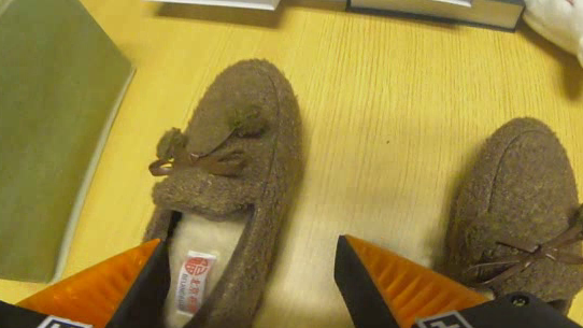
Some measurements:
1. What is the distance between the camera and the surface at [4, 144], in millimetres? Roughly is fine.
Approximately 188 millimeters.
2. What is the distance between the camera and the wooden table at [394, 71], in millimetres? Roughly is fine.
Approximately 279 millimeters.
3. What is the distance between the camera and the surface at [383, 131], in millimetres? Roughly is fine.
Approximately 263 millimeters.
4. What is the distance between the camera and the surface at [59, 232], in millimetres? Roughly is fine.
Approximately 259 millimeters.
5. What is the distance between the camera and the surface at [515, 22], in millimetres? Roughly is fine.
Approximately 255 millimeters.
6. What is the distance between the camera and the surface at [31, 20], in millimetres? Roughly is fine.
Approximately 182 millimeters.
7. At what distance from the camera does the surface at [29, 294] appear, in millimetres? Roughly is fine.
Depth: 260 millimeters.
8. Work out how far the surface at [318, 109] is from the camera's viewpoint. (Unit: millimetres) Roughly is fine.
I'd estimate 280 millimeters.
